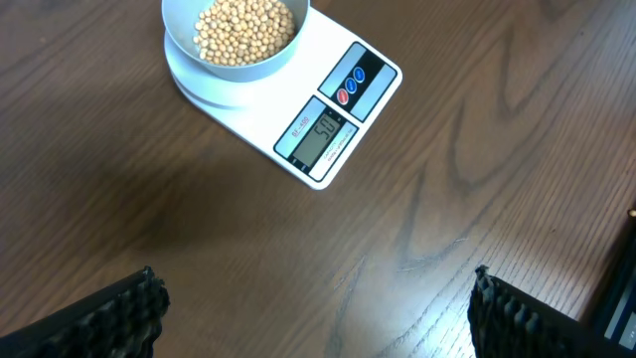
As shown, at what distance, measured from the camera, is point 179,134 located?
0.321m

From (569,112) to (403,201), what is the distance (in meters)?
0.208

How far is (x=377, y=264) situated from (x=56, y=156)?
1.075ft

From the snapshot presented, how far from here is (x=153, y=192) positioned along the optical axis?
0.308 metres

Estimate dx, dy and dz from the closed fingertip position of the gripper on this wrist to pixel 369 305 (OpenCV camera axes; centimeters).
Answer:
(4.5, 8.1, 19.8)

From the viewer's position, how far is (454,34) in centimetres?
35.5

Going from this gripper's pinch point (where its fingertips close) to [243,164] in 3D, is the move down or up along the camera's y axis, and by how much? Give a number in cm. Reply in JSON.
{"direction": "up", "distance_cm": 4.8}

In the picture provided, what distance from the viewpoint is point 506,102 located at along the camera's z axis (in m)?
0.340

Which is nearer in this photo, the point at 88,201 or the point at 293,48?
the point at 293,48

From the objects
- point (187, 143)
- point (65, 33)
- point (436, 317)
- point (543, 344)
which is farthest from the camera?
point (65, 33)

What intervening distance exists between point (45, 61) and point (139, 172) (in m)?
0.163

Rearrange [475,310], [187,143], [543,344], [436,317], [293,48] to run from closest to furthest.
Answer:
1. [543,344]
2. [475,310]
3. [293,48]
4. [436,317]
5. [187,143]

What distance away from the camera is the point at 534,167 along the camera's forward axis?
1.071 feet

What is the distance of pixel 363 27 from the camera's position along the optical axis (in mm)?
352

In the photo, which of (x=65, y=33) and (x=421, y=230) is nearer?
(x=421, y=230)

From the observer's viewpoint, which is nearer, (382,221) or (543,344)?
(543,344)

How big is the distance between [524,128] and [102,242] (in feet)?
1.415

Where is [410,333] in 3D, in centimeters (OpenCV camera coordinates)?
(8.1, 13.9, 29.0)

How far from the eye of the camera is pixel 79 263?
0.293m

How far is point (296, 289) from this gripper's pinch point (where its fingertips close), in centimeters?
21.1

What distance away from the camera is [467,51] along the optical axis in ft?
1.151

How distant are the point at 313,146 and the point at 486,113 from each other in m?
0.187

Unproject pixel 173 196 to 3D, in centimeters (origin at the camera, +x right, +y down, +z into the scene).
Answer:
(-14.1, 1.6, 30.8)

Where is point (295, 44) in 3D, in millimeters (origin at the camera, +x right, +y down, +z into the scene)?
(-21, -111, 264)

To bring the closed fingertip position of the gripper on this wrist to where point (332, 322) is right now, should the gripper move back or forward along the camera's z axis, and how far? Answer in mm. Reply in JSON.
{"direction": "forward", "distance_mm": 194}

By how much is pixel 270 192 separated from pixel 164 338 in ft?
0.521

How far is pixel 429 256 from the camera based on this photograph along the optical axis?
0.999ft
